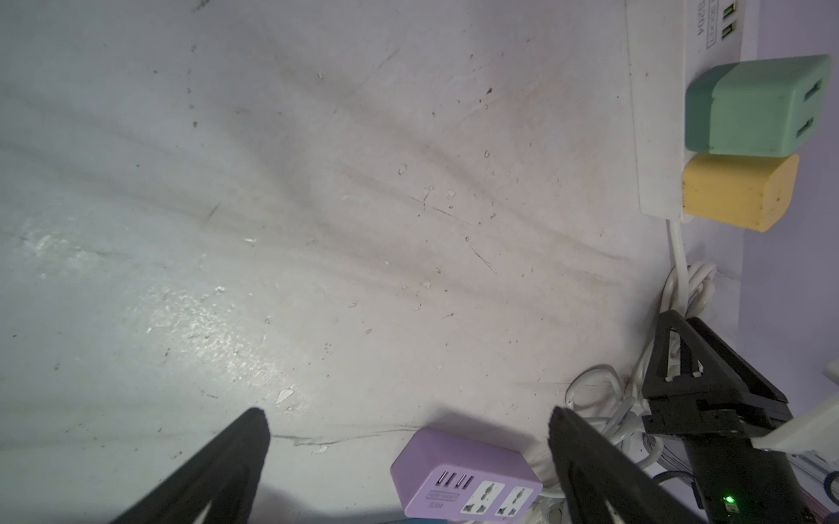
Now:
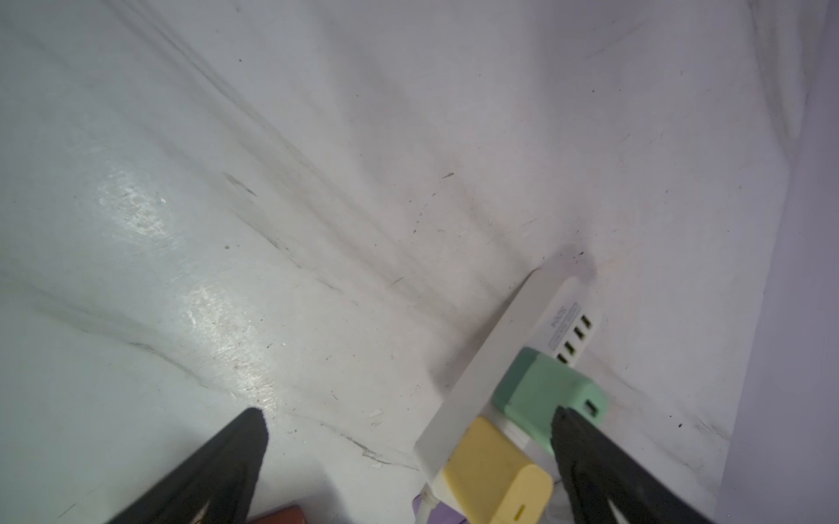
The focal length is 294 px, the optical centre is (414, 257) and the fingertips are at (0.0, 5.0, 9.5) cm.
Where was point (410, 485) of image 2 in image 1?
[379, 453]
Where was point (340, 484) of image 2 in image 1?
[285, 485]
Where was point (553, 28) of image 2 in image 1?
out of view
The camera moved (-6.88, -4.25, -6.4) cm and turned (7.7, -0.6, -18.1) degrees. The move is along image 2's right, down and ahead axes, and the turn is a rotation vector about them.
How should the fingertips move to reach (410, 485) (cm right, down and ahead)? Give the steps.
Same point in image 1: (379, 453)
Lens distortion: small
With the camera's turn undone = (379, 453) rotated by (-7.7, 0.6, 18.1) degrees = (307, 492)
Disparity in x = 307 - 410 = -103 px
Pixels from centre = 307 - 414 = -107 px
Depth = (focal length × move right - pixels from centre × move ahead) / disparity = (294 × (-6.88) - (-107) × (-6.4)) / (-103) = (-2022.72 - 684.8) / (-103) = -2707.52 / (-103) = 26.3 cm
Right of the camera ≈ -0.4 cm
Down from the camera ≈ 19.2 cm
From the fingertips = (right, down, depth) - fingertips = (-0.4, 19.2, 26.3) - (0.0, 5.0, 9.5) = (-0.4, 14.2, 16.8) cm
Between the fingers? no
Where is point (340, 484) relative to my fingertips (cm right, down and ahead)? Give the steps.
Same point in image 1: (285, 485)
Lens distortion: small
With the camera's turn undone = (285, 485) rotated by (-7.7, 0.6, 18.1) degrees = (197, 494)
Disparity in x = 197 - 340 = -143 px
Pixels from centre = 197 - 414 = -217 px
Depth = (focal length × move right - pixels from centre × move ahead) / disparity = (294 × (-6.88) - (-217) × (-6.4)) / (-143) = (-2022.72 - 1388.8) / (-143) = -3411.52 / (-143) = 23.9 cm
Right of the camera ≈ -6.0 cm
Down from the camera ≈ 17.4 cm
From the fingertips = (right, down, depth) - fingertips = (-6.0, 17.4, 23.9) - (0.0, 5.0, 9.5) = (-6.0, 12.4, 14.4) cm
Between the fingers? no
